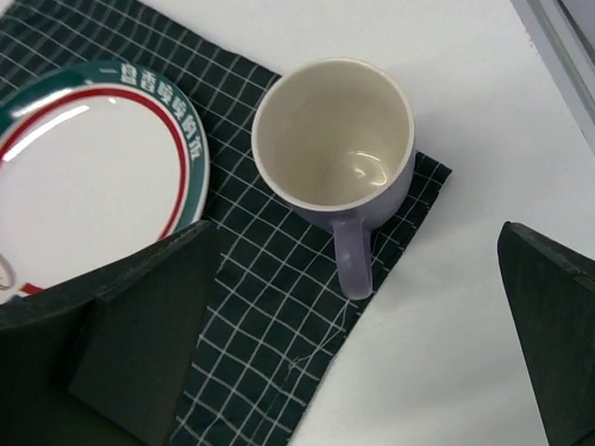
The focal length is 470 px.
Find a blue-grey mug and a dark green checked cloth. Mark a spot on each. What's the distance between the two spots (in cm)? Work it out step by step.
Blue-grey mug: pixel (333, 126), depth ≈ 28.4 cm
Dark green checked cloth: pixel (281, 319), depth ≈ 29.1 cm
Offset across the image ≈ 12.4 cm
Depth offset = 29.1 - 28.4 = 0.7 cm
Total distance = √(offset across the image² + depth offset²) = √(12.4² + 0.7²) = 12.4 cm
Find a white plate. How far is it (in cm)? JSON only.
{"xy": [93, 155], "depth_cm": 34.5}
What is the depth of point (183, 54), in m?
0.364
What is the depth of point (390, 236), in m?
0.304
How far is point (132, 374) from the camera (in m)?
0.095
